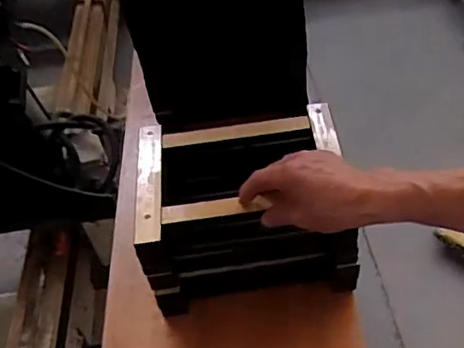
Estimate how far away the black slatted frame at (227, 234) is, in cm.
71.6
